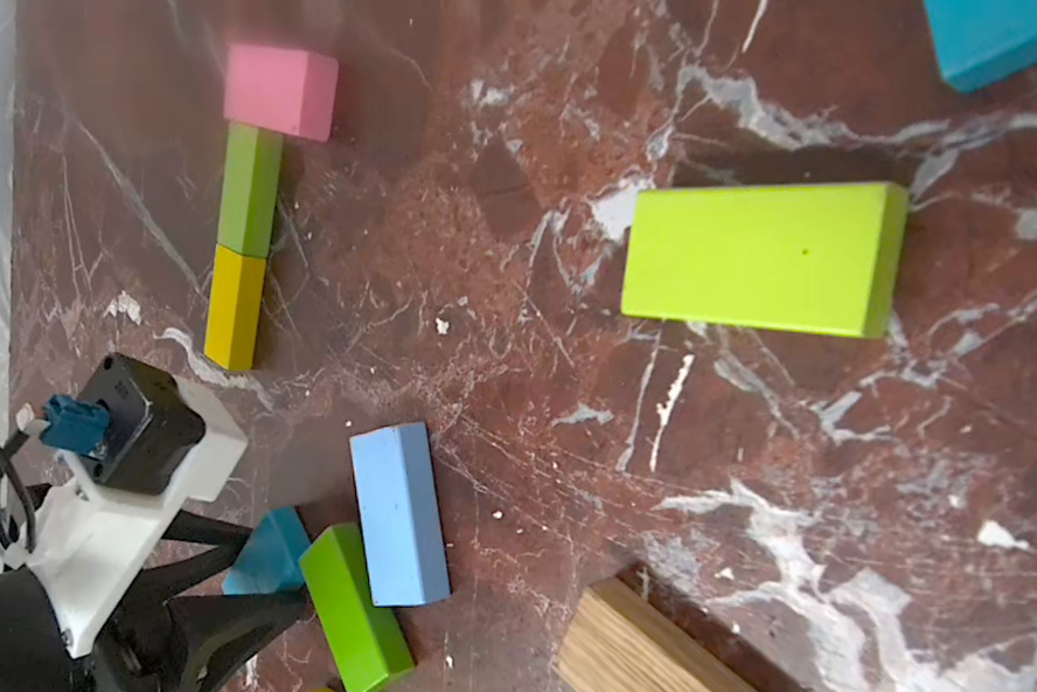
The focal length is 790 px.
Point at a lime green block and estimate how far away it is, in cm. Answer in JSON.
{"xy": [742, 256], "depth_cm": 18.6}
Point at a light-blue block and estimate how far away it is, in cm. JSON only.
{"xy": [398, 513], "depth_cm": 28.3}
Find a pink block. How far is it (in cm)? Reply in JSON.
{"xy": [282, 85], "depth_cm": 31.4}
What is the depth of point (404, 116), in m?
0.29
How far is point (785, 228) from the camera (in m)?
0.18
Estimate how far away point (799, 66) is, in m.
0.19
